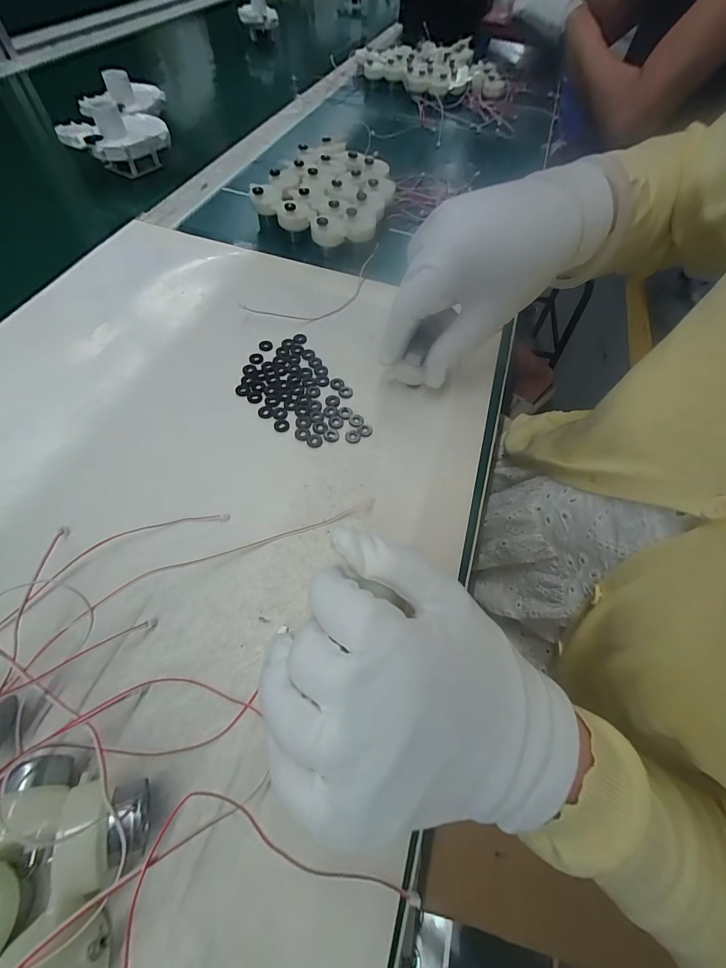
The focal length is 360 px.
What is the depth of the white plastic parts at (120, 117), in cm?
41.4
